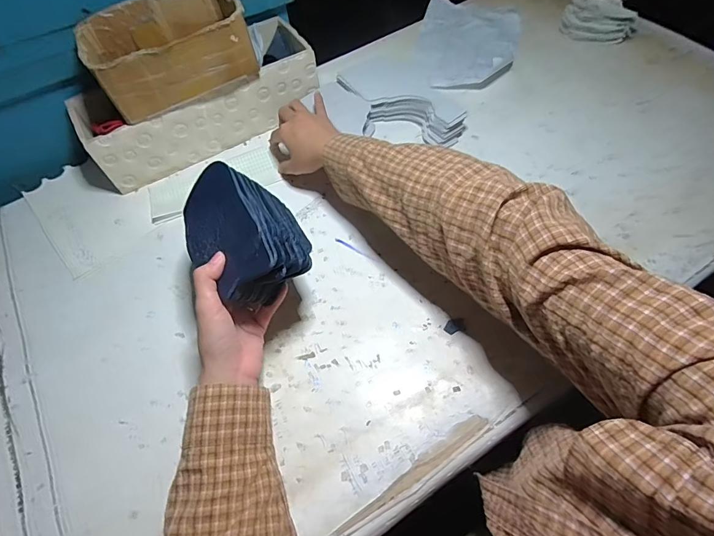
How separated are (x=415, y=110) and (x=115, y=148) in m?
0.407

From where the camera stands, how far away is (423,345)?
423mm

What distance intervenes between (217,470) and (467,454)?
21.4 cm

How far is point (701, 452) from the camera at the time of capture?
17.4cm

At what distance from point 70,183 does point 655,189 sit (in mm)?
788

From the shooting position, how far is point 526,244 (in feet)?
0.946

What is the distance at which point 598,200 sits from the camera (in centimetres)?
51.0

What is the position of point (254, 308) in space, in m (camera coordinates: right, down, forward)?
(-0.100, 0.040, 0.405)

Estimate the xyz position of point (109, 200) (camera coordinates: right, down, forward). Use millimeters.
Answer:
(-345, -94, 580)

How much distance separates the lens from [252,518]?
30.5cm

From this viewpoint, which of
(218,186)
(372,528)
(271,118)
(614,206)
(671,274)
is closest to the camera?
(372,528)

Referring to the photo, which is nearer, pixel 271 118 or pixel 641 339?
pixel 641 339

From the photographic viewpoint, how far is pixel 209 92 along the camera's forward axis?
21.35 inches

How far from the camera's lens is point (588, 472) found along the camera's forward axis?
209 millimetres

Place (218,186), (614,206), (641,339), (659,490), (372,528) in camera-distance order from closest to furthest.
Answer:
1. (659,490)
2. (641,339)
3. (372,528)
4. (218,186)
5. (614,206)

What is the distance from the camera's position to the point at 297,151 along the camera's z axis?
49.8 cm

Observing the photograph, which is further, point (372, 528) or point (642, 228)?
point (642, 228)

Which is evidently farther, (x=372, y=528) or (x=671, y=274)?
(x=671, y=274)

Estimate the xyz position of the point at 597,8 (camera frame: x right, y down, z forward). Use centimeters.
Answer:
(39.2, -42.2, 66.7)

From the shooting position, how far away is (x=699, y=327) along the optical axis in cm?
20.2

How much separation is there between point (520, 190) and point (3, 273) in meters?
0.615

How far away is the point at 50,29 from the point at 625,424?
69.4cm

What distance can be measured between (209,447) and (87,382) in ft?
0.676
